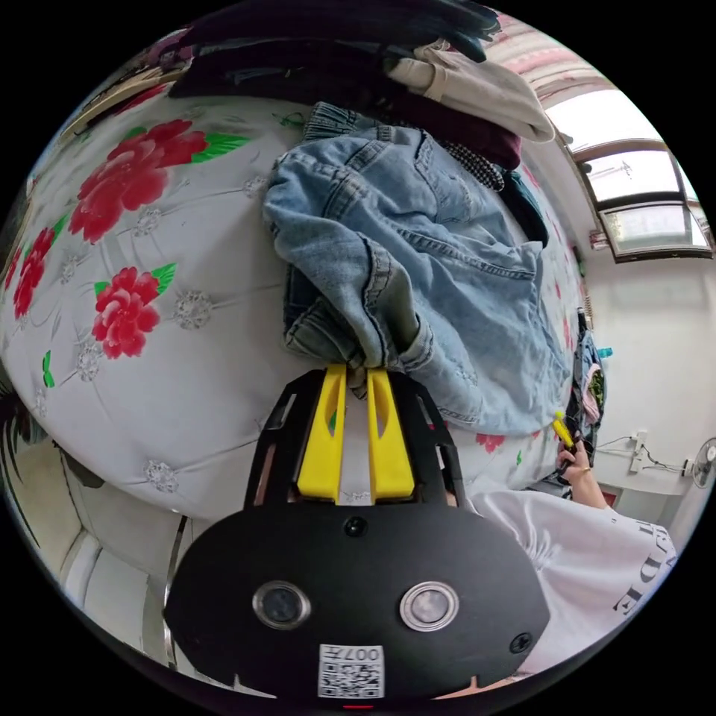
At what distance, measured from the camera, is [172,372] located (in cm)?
10.6

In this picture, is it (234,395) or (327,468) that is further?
(234,395)

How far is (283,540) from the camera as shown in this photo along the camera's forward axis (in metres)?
0.04

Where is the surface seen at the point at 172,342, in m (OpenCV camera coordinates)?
(-0.126, -0.014, 0.107)

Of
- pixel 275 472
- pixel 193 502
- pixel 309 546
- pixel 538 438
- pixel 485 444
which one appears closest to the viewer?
pixel 309 546

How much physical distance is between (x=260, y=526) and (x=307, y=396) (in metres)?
0.06

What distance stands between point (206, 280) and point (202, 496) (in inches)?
6.14

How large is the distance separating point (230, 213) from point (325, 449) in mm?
180

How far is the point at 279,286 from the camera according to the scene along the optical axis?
0.462 feet

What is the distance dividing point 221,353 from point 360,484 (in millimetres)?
152

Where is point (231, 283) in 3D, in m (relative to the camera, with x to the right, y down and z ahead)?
(-0.091, -0.057, 0.126)

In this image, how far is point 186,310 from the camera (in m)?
0.11

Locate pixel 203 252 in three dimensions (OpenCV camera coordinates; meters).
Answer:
(-0.114, -0.081, 0.115)

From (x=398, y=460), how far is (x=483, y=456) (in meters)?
0.26

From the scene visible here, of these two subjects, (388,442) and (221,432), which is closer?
(388,442)

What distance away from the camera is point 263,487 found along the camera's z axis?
0.198ft

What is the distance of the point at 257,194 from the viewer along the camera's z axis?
5.03 inches

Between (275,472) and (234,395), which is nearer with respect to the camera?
(275,472)

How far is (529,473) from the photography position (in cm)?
37.2

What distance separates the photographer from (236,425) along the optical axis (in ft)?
0.41

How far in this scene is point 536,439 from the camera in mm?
371

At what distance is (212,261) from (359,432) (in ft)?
0.57

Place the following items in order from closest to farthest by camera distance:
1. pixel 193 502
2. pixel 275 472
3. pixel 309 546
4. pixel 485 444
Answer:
pixel 309 546 → pixel 275 472 → pixel 193 502 → pixel 485 444
